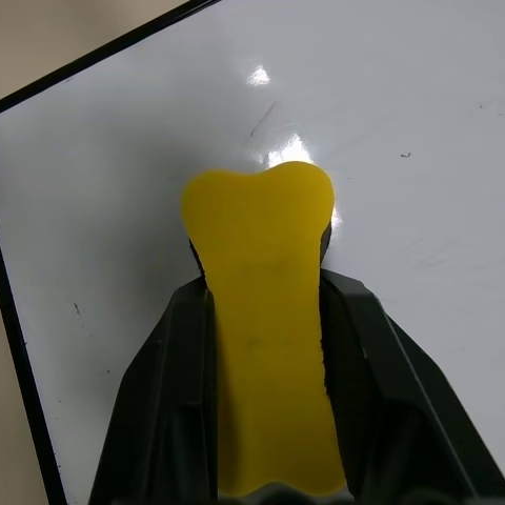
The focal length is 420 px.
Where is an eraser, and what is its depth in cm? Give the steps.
Pixel: (262, 316)
Opposite edges: (256, 174), (268, 482)
Apparent size = √((268 - 256)² + (482 - 174)²) = 308 px
True size ≈ 6.0 cm
Distance from the camera = focal length · true size / apparent size = 420 · 6.0 / 308 = 8.2 cm
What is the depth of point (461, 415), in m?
0.061
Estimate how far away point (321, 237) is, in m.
0.083
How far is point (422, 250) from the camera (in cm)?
9.9
